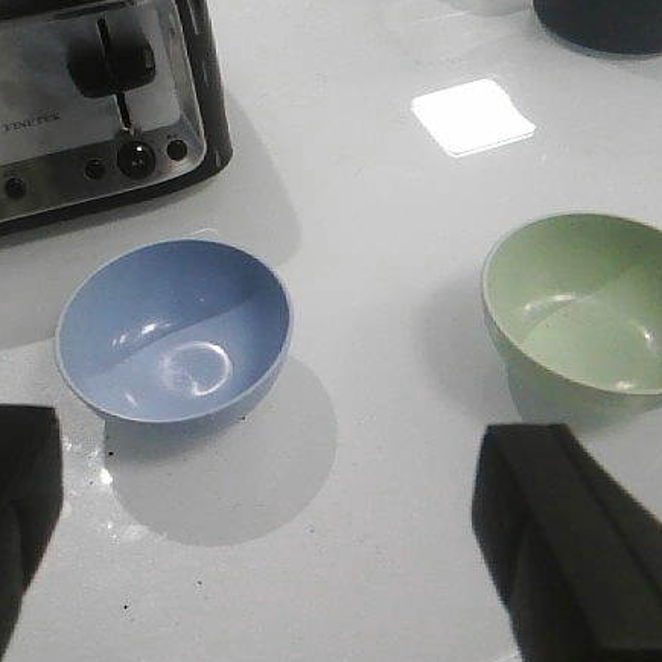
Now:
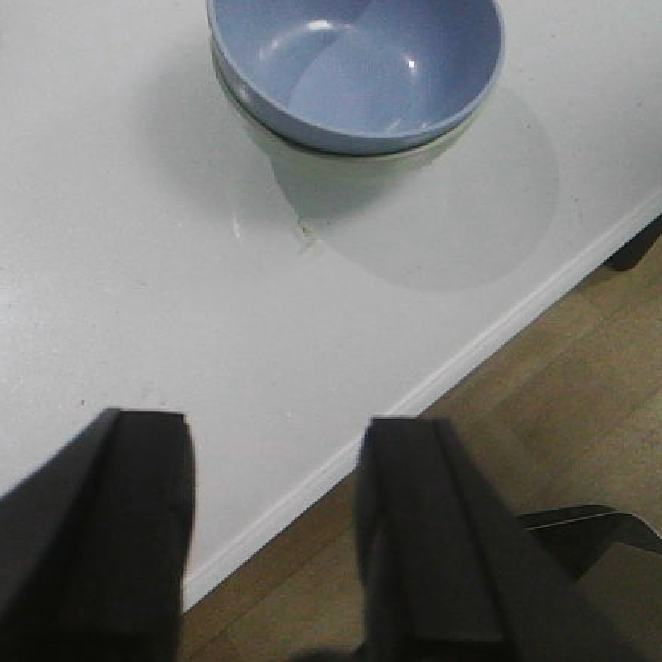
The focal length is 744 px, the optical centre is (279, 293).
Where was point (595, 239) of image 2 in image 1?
out of view
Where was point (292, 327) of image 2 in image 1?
hidden
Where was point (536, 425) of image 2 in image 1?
out of view
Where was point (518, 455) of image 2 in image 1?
out of view
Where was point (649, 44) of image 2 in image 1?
out of view
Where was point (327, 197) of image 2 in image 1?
[551, 415]
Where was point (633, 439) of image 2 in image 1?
out of view
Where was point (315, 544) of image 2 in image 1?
out of view
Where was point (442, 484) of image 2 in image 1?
on the gripper
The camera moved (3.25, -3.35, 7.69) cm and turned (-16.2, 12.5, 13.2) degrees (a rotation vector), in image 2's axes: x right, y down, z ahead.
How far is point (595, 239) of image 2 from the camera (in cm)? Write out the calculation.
In image 1: out of view, so can't triangulate
Estimated depth ≈ 36.8 cm
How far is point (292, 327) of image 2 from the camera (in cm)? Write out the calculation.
In image 1: hidden, so can't triangulate
Estimated depth ≈ 34.8 cm
